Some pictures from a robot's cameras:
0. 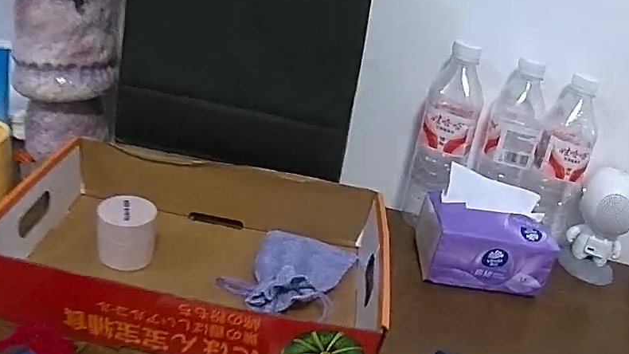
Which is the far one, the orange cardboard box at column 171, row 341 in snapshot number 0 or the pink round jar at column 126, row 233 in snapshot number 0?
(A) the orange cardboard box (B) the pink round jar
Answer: (B)
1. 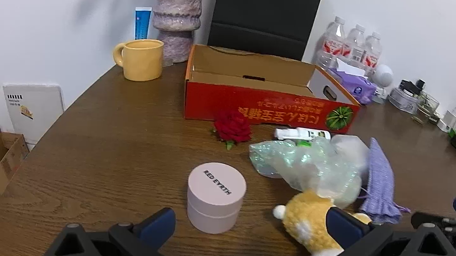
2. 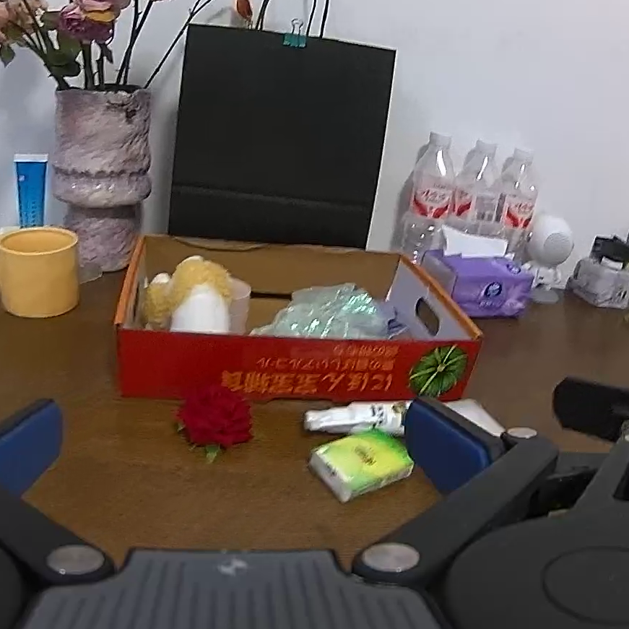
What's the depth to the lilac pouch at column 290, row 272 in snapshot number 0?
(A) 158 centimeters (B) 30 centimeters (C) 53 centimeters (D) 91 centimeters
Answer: (C)
